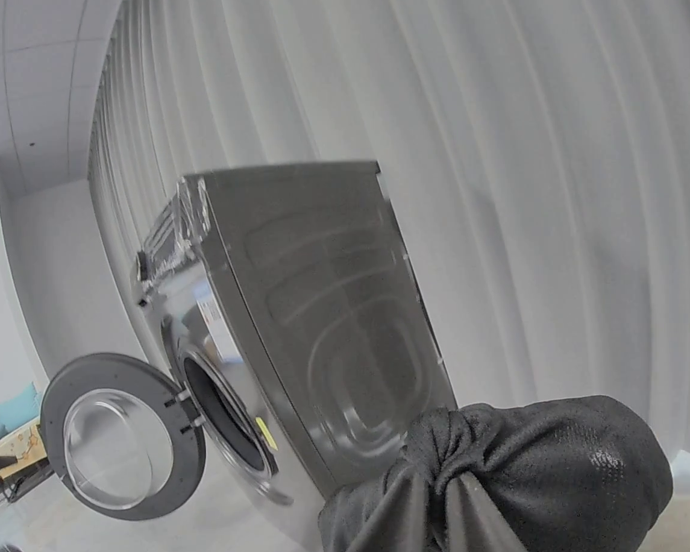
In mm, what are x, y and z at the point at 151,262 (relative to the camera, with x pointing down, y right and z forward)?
(-29, -355, 550)

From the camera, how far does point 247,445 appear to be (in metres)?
0.727

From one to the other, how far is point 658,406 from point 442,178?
630 millimetres

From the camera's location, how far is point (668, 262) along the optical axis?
1.032ft

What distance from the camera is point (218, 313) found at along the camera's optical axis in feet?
1.315

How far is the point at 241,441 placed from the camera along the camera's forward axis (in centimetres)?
73.5

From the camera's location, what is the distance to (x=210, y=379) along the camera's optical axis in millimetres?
774

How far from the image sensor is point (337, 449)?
44.5 centimetres

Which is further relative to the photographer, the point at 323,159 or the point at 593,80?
the point at 323,159

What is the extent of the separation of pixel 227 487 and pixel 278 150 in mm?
1282

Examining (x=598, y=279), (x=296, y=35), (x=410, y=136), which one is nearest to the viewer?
(x=598, y=279)

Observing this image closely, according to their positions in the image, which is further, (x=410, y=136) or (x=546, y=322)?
(x=410, y=136)

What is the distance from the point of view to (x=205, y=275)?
1.288ft

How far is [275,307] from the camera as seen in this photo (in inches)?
17.08

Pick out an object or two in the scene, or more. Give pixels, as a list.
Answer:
- garment (549, 475)

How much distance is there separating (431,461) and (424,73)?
0.695 metres

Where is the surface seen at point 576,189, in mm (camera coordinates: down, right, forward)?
(-159, 383, 428)

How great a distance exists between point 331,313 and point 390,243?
0.219 meters
